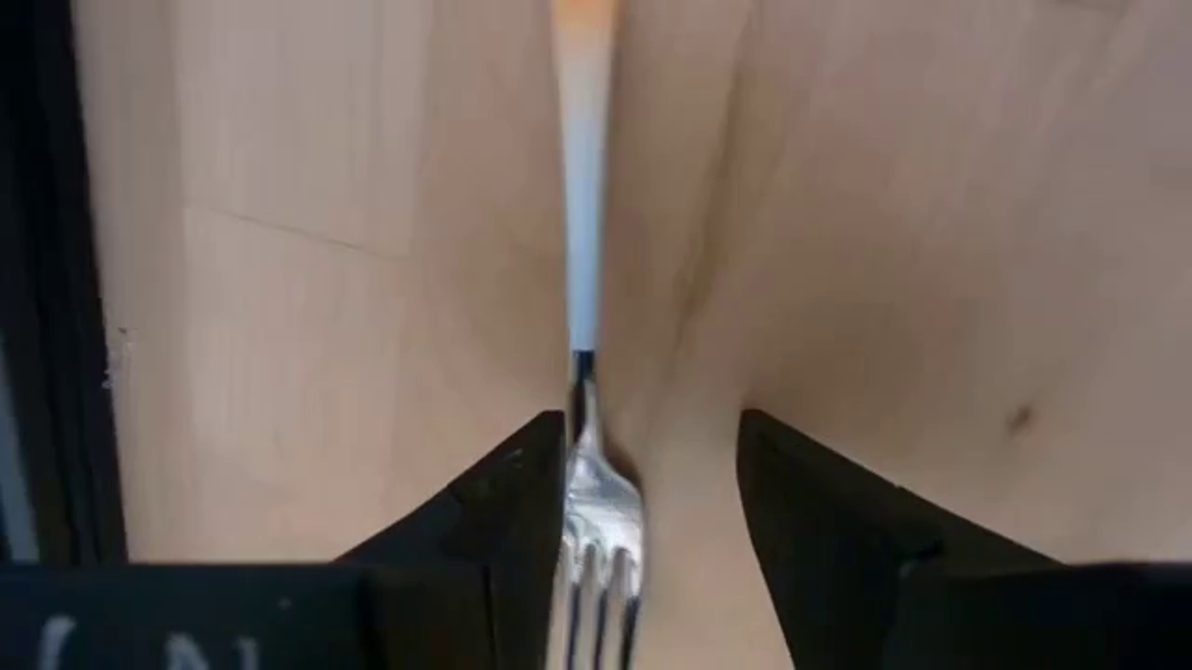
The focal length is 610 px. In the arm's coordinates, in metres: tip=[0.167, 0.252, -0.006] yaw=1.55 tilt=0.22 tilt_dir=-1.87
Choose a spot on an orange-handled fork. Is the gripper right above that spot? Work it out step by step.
Orange-handled fork: pixel (595, 473)
Going straight down, the gripper lands at: (659, 438)
Gap right in the image ≈ -0.013 m
Gap up in the image ≈ -0.008 m
Image right, in the arm's axes = (cos(yaw), sin(yaw)) = (cos(1.55), sin(1.55)) = (0.021, 1.000)
Image up, in the arm's axes = (-sin(yaw), cos(yaw)) = (-1.000, 0.021)
Move = gap right × image right + gap up × image up = -0.013 × (0.021, 1.000) + (-0.008) × (-1.000, 0.021) = (0.008, -0.013) m
Goal = tip + move = (0.167, 0.252) + (0.008, -0.013) = (0.175, 0.239) m
Distance to move = √(0.008² + (-0.013)²) = 0.015 m
Lined up (within 0.02 m)? 0.015 < 0.02, so yes
